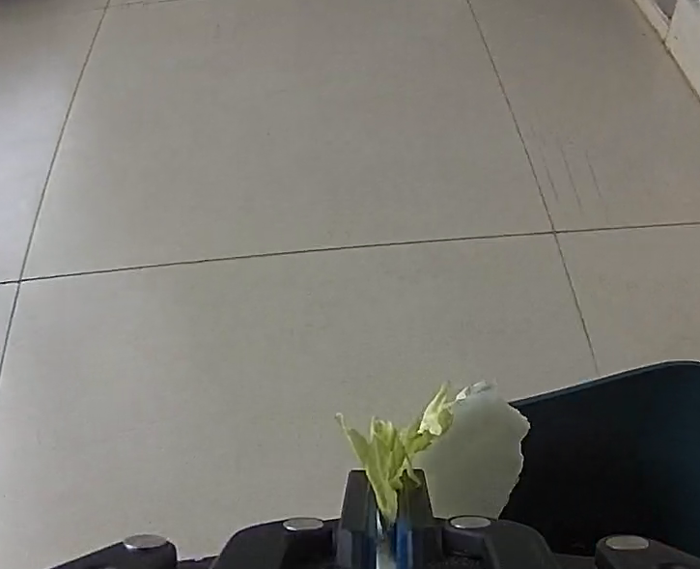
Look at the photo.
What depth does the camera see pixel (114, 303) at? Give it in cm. ~71.0 centimeters.
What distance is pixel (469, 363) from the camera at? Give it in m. ~0.648 meters.
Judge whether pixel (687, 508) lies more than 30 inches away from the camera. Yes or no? No.
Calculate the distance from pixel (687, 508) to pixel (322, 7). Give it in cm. ~89.9 centimeters.
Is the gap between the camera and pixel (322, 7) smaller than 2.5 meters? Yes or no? Yes.
